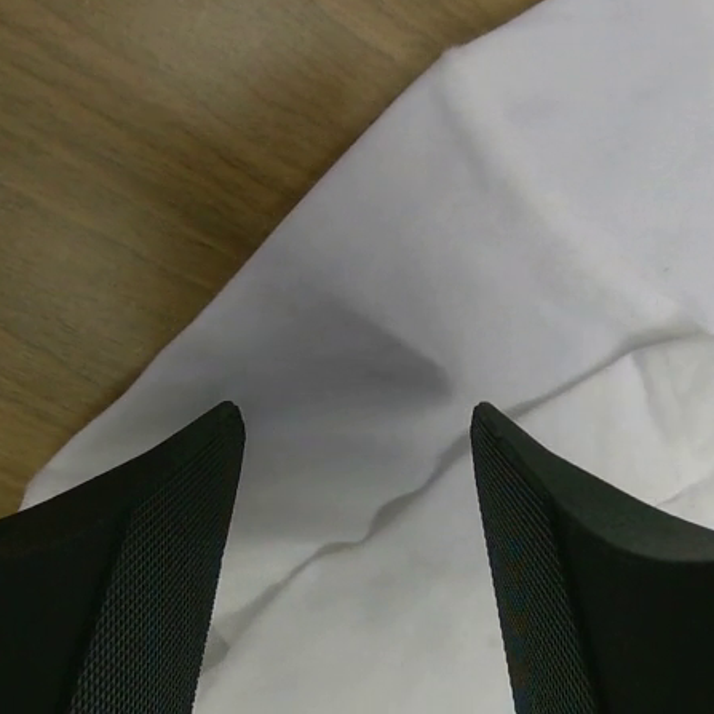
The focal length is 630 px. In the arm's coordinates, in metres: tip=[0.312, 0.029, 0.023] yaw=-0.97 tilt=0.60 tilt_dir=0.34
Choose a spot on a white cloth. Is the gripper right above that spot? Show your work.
White cloth: at (607, 227)
Going straight down, the gripper lands at: (348, 402)
Offset right in the picture ~ 0.066 m
Offset up in the picture ~ 0.042 m
Picture right, in the arm's axes = (cos(yaw), sin(yaw)) = (cos(-0.97), sin(-0.97)) = (0.565, -0.825)
Picture up, in the arm's axes = (-sin(yaw), cos(yaw)) = (0.825, 0.565)
Move = offset right * picture right + offset up * picture up = 0.066 * (0.565, -0.825) + 0.042 * (0.825, 0.565) = (0.072, -0.031) m
New position = tip + move = (0.312, 0.029) + (0.072, -0.031) = (0.384, -0.002) m
Distance to move = sqrt(0.072**2 + (-0.031)**2) = 0.078 m
Lined up (within 0.02 m)? 0.078 >= 0.02, so no
